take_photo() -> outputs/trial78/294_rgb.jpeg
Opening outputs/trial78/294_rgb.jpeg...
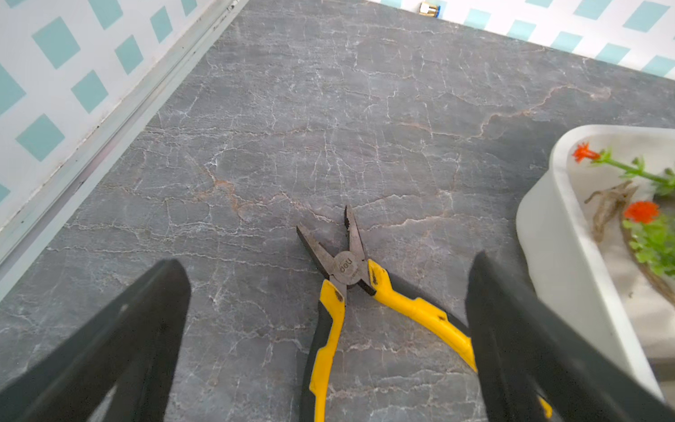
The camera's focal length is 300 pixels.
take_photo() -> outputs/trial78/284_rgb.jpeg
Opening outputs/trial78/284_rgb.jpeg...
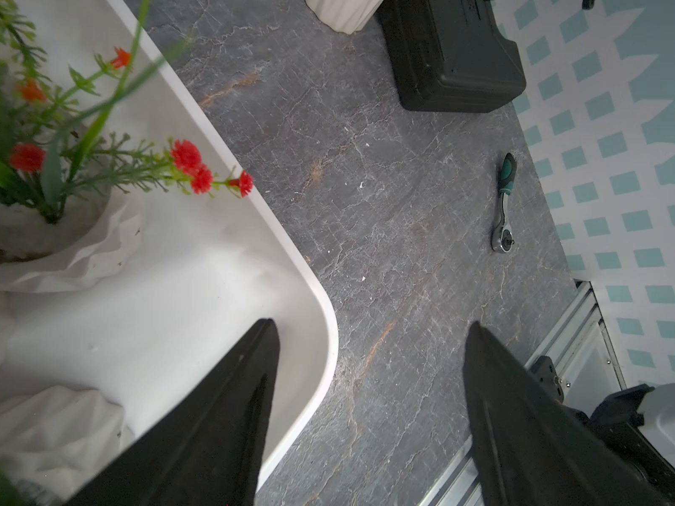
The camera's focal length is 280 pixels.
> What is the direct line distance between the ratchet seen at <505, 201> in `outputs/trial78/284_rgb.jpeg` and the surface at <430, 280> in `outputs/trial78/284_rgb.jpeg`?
approximately 19.4 cm
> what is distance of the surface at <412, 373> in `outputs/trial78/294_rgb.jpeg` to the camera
approximately 19.6 cm
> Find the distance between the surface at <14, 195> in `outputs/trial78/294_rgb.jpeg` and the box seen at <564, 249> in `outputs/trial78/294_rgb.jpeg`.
approximately 40.5 cm
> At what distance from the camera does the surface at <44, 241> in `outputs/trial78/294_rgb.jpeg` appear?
approximately 23.5 cm
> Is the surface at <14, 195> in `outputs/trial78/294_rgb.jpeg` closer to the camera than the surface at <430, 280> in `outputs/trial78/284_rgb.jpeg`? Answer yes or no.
yes
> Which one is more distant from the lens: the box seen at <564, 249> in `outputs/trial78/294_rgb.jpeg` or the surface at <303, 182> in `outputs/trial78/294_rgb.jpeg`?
the surface at <303, 182> in `outputs/trial78/294_rgb.jpeg`
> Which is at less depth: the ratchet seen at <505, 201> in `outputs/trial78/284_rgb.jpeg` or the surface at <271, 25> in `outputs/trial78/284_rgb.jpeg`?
the surface at <271, 25> in `outputs/trial78/284_rgb.jpeg`
